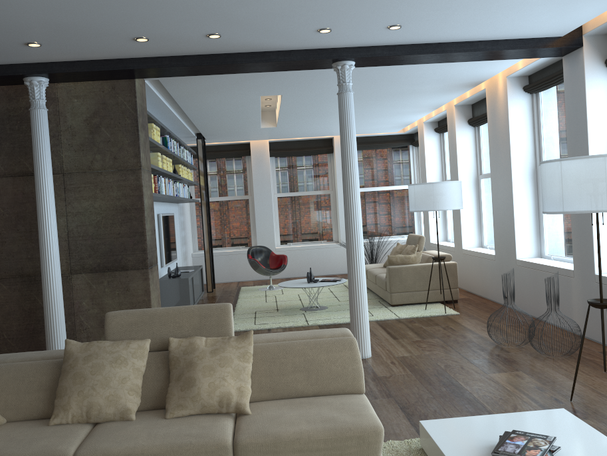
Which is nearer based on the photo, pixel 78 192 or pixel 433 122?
pixel 78 192

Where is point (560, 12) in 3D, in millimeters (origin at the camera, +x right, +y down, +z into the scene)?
(2155, -1799, 4951)

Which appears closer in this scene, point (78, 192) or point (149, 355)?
point (149, 355)

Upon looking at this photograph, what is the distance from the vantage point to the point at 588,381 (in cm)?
468

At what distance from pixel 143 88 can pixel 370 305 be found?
441 cm

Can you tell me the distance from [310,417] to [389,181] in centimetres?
1052

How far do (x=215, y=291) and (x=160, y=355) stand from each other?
795cm

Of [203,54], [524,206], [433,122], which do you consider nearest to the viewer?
[203,54]

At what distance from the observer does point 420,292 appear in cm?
844

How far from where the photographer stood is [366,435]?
3.00 meters

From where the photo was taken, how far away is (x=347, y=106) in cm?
572

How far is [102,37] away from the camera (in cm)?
477

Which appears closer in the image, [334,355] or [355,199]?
[334,355]

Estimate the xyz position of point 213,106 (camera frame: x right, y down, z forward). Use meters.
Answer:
(-1.25, -1.69, 8.22)

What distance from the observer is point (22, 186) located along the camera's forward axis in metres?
5.82

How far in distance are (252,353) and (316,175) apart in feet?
32.5

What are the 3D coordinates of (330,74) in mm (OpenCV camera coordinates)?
(302, -1740, 6701)

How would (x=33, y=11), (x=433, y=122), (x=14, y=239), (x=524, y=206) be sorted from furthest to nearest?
(x=433, y=122), (x=524, y=206), (x=14, y=239), (x=33, y=11)

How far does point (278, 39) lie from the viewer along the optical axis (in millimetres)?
5164

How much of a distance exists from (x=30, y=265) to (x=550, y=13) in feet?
17.5

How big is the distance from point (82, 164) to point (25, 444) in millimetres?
3402

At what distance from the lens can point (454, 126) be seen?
31.5 feet

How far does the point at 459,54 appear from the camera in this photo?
5.72 meters
